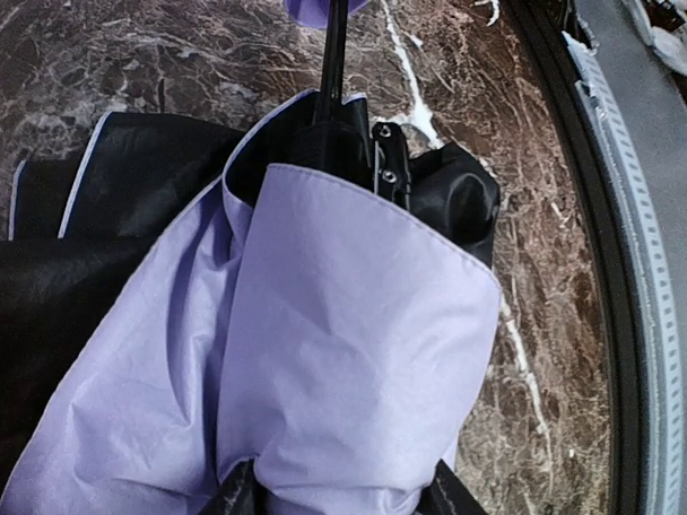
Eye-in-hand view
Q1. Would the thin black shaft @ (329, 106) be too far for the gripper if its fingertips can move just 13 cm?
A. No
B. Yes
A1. A.

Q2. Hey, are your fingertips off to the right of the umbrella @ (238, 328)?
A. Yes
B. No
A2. A.

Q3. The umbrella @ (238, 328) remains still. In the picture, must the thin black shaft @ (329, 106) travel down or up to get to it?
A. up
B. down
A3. B.

